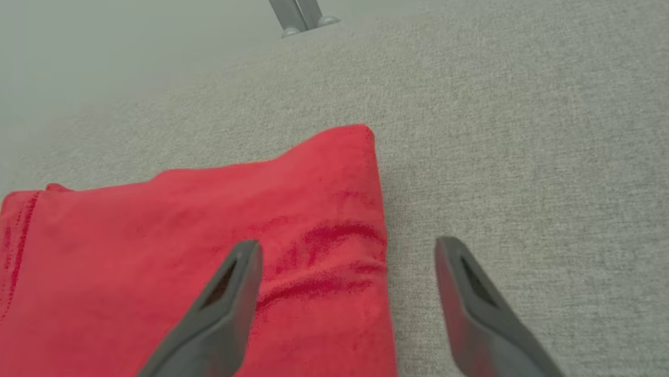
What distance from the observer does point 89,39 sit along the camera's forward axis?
32.02 inches

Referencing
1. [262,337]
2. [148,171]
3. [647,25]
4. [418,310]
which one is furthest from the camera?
[148,171]

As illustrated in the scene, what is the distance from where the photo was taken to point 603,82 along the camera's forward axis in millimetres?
212

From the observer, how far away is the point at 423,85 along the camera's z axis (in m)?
0.261

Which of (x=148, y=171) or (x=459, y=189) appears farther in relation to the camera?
(x=148, y=171)

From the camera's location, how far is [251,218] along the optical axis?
169 millimetres

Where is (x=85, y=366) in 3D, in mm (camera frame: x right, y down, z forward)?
(-99, 71, 165)

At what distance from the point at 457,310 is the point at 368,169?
0.330 feet

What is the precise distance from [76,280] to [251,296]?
13.6 cm

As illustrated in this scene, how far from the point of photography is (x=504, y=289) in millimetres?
162

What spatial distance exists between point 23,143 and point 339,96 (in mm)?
396

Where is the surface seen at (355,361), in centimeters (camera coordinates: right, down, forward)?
(0.7, 5.6, 13.6)

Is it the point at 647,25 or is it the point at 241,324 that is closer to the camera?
the point at 241,324

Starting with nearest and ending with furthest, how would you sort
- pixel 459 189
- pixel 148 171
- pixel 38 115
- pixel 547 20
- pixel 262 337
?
pixel 262 337 → pixel 459 189 → pixel 547 20 → pixel 148 171 → pixel 38 115

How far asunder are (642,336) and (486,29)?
0.208 meters

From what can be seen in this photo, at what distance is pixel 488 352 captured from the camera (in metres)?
0.074

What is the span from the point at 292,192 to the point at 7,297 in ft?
0.517

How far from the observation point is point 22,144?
0.469 metres

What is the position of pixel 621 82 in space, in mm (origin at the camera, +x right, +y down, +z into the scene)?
(137, -50, 208)

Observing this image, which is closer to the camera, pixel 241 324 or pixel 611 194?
pixel 241 324

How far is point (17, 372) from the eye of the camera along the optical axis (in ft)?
0.563

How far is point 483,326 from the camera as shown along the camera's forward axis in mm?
79

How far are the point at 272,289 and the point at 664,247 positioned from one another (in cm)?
14.0
